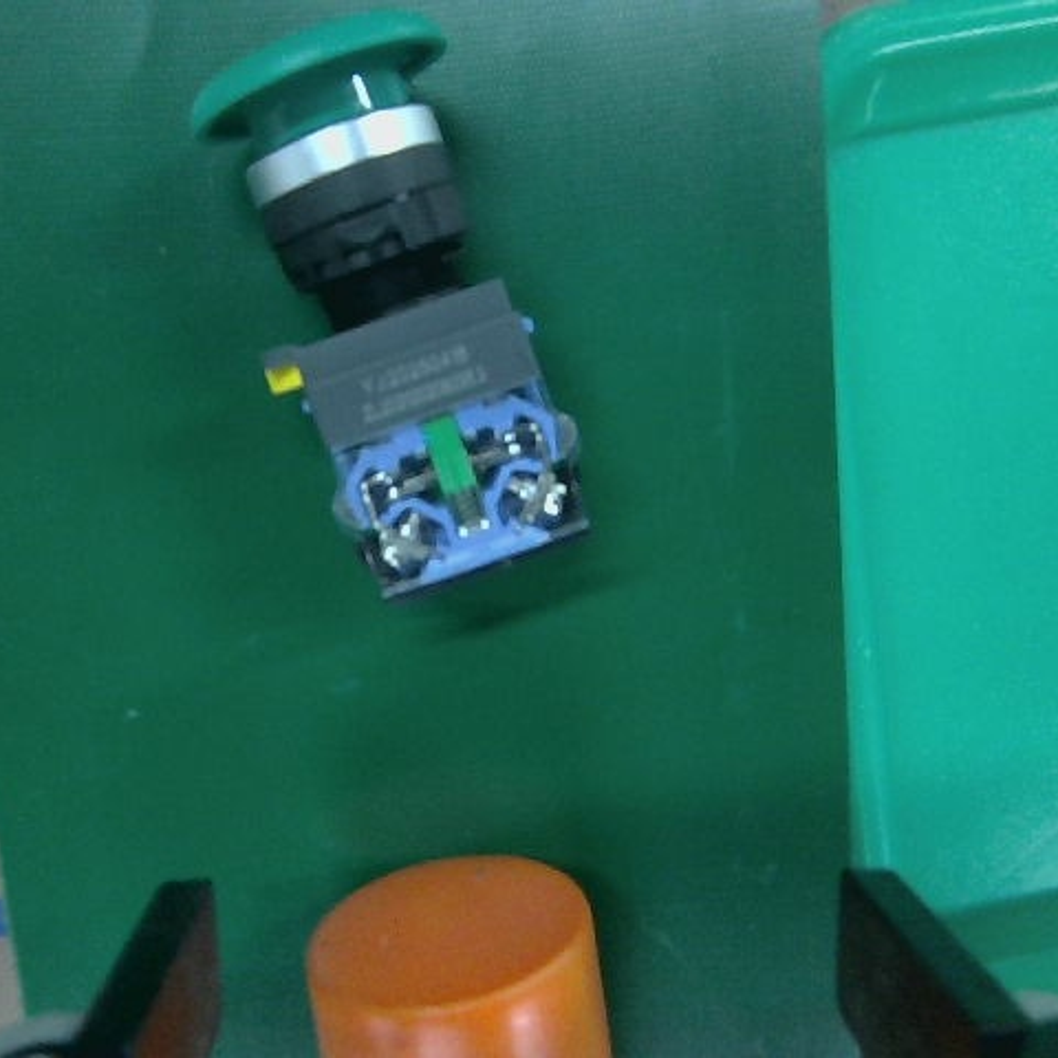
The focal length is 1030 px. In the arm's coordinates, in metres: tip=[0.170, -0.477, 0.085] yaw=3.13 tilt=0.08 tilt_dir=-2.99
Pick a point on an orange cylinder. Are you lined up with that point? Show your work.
Orange cylinder: pixel (452, 935)
Going straight down, the gripper lands at: (520, 898)
Gap right in the image ≈ -0.011 m
Gap up in the image ≈ -0.004 m
Image right, in the arm's axes = (cos(yaw), sin(yaw)) = (cos(3.13), sin(3.13)) = (-1.000, 0.012)
Image up, in the arm's axes = (-sin(yaw), cos(yaw)) = (-0.012, -1.000)
Move = gap right × image right + gap up × image up = -0.011 × (-1.000, 0.012) + (-0.004) × (-0.012, -1.000) = (0.011, 0.004) m
Target = tip + move = (0.170, -0.477) + (0.011, 0.004) = (0.181, -0.473) m
Length of the move = √(0.011² + 0.004²) = 0.012 m
Lined up (within 0.02 m)? 0.012 < 0.02, so yes
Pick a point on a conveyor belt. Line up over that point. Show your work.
Conveyor belt: pixel (113, 660)
Going straight down, the gripper lands at: (520, 898)
Gap right in the image ≈ -0.064 m
Gap up in the image ≈ 0.037 m
Image right, in the arm's axes = (cos(yaw), sin(yaw)) = (cos(3.13), sin(3.13)) = (-1.000, 0.012)
Image up, in the arm's axes = (-sin(yaw), cos(yaw)) = (-0.012, -1.000)
Move = gap right × image right + gap up × image up = -0.064 × (-1.000, 0.012) + 0.037 × (-0.012, -1.000) = (0.064, -0.038) m
Target = tip + move = (0.170, -0.477) + (0.064, -0.038) = (0.234, -0.515) m
Length of the move = √(0.064² + (-0.038)²) = 0.074 m
Lined up already (within 0.02 m)? 0.074 ≥ 0.02, so no
